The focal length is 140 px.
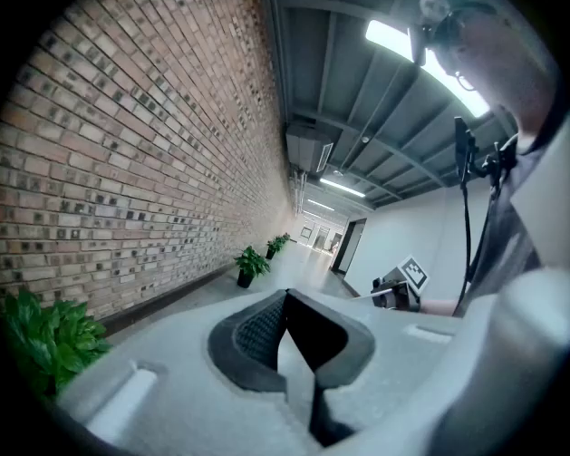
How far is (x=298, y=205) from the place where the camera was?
3.999 meters

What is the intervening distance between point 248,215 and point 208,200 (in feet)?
3.719

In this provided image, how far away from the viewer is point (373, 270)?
2.942 m

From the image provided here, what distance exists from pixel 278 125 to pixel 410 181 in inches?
115.46

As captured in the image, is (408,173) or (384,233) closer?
(408,173)

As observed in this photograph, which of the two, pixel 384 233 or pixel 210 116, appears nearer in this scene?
pixel 210 116

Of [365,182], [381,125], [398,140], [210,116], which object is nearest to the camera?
[210,116]

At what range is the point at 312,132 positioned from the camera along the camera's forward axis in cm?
195.8

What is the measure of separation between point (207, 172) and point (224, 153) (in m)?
0.247

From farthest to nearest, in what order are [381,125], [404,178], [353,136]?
[404,178] > [353,136] > [381,125]

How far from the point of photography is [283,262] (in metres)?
3.840

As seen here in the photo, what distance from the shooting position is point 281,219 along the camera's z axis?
13.867ft

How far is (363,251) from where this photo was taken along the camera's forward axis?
365.9cm

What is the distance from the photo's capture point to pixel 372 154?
2.132 meters

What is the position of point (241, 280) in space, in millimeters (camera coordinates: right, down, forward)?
(-648, 786, 1925)

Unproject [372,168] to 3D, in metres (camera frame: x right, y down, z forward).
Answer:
(1.925, -1.303, 2.526)

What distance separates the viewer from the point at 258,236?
3.402 m

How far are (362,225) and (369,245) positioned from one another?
34.64 inches

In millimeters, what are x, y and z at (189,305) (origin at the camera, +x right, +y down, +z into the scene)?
(-961, 795, 1123)

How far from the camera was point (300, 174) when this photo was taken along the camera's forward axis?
3.152 m

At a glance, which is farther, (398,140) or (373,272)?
(373,272)

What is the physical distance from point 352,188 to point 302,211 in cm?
164.6

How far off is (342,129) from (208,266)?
9.462 ft
